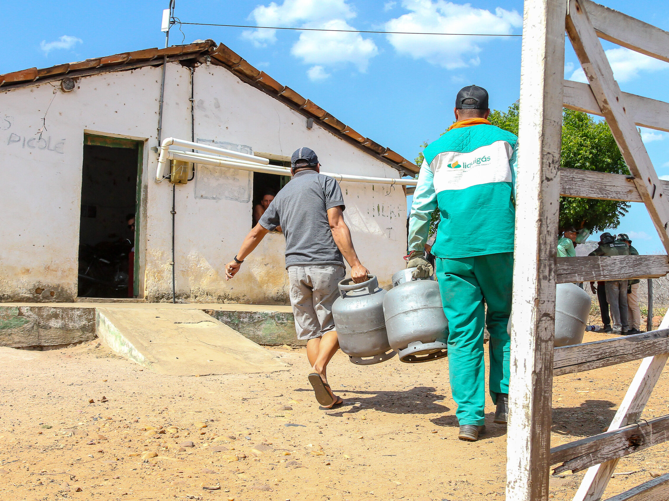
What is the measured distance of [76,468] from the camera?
2454 millimetres

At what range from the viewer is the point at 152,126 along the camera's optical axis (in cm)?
794

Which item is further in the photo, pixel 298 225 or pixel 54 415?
pixel 298 225

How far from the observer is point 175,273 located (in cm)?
793

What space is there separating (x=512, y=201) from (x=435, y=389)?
2.14m

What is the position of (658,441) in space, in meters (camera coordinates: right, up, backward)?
(1.07, -0.63, -1.86)

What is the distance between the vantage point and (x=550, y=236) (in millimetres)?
1491

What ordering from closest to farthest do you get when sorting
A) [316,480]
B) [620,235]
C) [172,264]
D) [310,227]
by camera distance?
[316,480] → [310,227] → [172,264] → [620,235]

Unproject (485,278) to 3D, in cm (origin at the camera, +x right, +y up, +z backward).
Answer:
(80, -15, -298)

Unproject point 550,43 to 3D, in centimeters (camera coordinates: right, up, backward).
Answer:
(57, 55, -149)

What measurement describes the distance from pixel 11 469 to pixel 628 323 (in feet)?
31.3

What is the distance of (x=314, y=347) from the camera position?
389cm

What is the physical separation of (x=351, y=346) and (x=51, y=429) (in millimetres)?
1730

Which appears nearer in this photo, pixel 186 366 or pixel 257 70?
pixel 186 366

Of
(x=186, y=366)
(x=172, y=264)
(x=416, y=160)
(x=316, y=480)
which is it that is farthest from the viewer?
(x=416, y=160)

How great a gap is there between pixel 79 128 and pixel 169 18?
13.6 ft

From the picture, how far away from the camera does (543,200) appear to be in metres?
1.48

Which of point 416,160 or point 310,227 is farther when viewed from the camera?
point 416,160

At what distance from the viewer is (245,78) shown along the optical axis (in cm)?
884

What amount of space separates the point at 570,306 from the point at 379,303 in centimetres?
109

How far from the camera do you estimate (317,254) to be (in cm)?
391

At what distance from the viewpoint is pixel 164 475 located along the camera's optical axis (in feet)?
7.98

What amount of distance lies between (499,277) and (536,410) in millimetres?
1563
